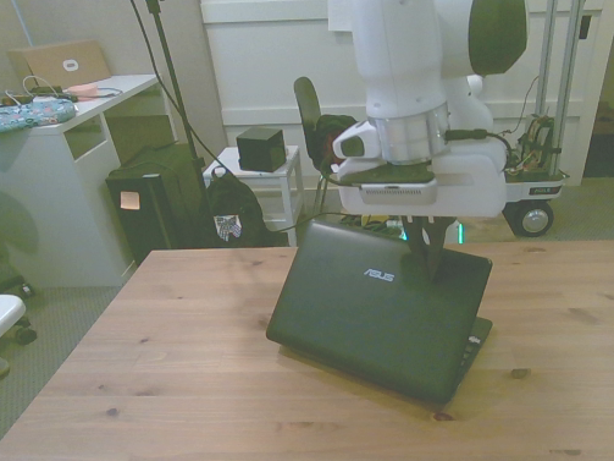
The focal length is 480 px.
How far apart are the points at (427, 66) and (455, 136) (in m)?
0.078
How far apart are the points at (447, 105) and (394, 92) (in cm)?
6.2
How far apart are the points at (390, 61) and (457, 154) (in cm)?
11.5
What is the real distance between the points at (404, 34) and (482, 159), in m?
0.142
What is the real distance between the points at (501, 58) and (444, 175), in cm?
13.3
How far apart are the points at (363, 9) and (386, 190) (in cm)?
18.8
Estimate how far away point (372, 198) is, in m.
0.567
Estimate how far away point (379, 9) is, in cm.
42.4
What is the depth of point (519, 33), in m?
0.487
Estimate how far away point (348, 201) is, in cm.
58.2
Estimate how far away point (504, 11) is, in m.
0.472
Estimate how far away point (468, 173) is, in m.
0.505
